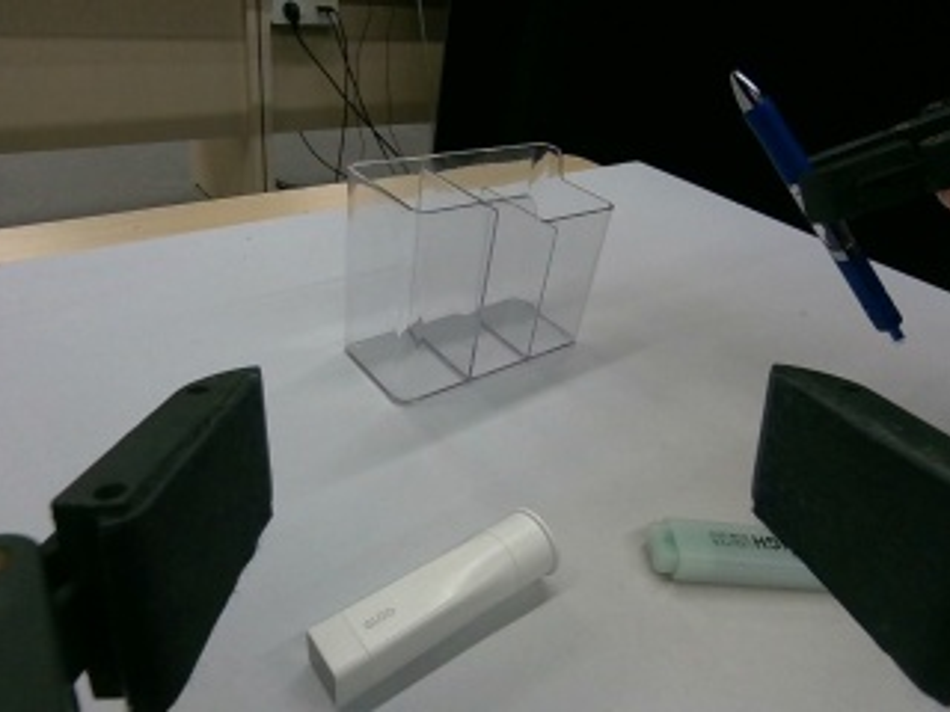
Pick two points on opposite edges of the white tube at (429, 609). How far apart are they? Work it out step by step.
True size ≈ 8.9 cm
Edges: (320, 675), (552, 536)
Size in pixels = sqrt((552 - 320)^2 + (675 - 536)^2) = 270 px
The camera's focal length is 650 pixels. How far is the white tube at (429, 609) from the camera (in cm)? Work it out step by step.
Distance = focal length * true size / size in pixels = 650 * 8.9 / 270 = 21.4 cm
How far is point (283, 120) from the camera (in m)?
1.717
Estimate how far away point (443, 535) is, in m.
0.253
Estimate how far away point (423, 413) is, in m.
0.312
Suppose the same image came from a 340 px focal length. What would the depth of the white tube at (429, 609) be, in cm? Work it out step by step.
Distance = focal length * true size / size in pixels = 340 * 8.9 / 270 = 11.2 cm
